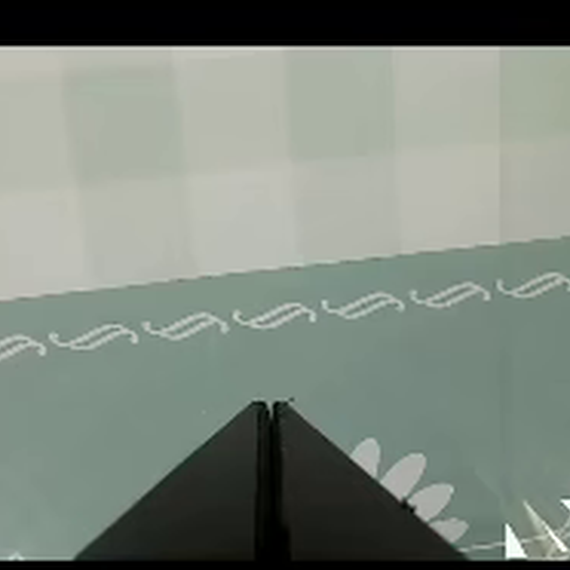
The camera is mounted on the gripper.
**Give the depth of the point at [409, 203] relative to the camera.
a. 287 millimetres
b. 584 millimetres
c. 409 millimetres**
a. 287 millimetres

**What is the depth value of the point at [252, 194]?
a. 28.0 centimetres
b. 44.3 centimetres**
a. 28.0 centimetres

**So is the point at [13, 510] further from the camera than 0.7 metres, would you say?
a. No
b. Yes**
a. No

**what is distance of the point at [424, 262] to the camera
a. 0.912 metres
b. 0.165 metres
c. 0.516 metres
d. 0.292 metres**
d. 0.292 metres

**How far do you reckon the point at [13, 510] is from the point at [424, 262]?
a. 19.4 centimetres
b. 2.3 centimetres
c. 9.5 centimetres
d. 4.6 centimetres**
a. 19.4 centimetres

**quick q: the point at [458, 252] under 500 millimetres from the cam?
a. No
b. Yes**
b. Yes

